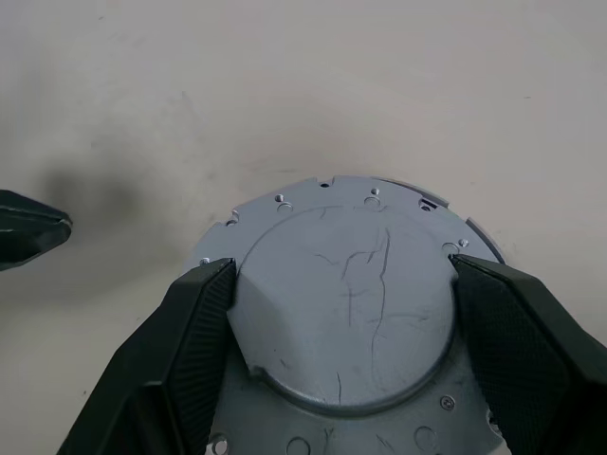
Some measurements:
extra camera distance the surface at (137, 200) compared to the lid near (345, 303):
8.3 cm.
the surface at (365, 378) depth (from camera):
8.0 cm.
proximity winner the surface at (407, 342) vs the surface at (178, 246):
The surface at (407, 342).
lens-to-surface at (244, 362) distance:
8.7 cm.
